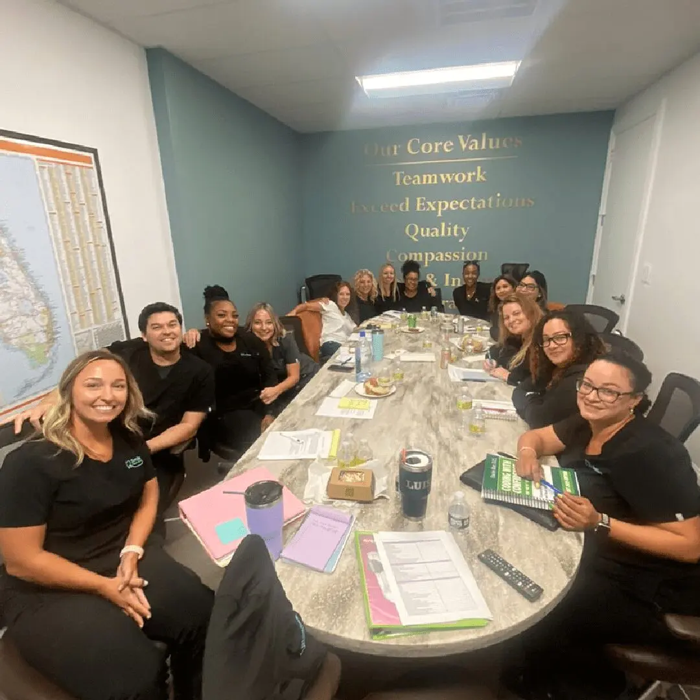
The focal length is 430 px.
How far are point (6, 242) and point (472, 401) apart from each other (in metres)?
2.28

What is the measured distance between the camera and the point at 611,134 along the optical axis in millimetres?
4680

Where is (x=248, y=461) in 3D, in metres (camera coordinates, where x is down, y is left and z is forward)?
(0.41, 0.37, 1.58)

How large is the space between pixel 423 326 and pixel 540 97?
8.12ft

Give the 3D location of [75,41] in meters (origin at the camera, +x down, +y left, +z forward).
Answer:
(-1.62, 1.45, 2.25)

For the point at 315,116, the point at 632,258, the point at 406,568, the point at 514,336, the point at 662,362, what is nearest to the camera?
the point at 406,568

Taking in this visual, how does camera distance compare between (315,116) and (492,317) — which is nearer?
(492,317)

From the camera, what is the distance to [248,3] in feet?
7.02

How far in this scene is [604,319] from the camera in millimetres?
3488

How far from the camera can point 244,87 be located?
353 centimetres

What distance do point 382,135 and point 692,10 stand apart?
11.1 ft

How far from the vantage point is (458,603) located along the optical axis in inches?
38.4

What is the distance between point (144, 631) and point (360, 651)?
30.6 inches

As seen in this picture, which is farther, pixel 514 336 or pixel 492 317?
pixel 492 317

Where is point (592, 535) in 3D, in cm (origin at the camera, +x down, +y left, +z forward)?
(54, -71, 125)

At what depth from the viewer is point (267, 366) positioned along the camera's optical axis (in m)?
2.78

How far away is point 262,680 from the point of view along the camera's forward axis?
2.39 feet

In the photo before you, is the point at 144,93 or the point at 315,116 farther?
the point at 315,116

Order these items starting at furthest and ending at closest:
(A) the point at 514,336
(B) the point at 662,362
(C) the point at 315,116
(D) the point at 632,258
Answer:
(C) the point at 315,116, (D) the point at 632,258, (B) the point at 662,362, (A) the point at 514,336

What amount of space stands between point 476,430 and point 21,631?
1.59m

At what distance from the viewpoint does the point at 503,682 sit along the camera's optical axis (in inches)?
57.4

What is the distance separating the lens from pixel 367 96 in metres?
3.80

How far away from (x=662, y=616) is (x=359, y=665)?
36.2 inches
